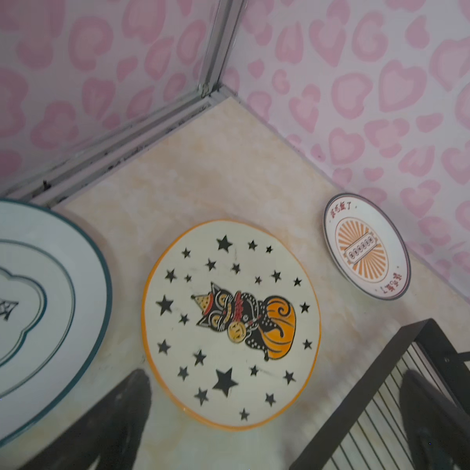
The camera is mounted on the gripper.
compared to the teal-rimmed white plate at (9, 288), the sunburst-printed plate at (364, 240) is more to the right in this shot.
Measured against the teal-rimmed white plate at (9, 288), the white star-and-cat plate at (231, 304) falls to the right in the image.
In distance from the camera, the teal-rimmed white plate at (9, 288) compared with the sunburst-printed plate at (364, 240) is closer.
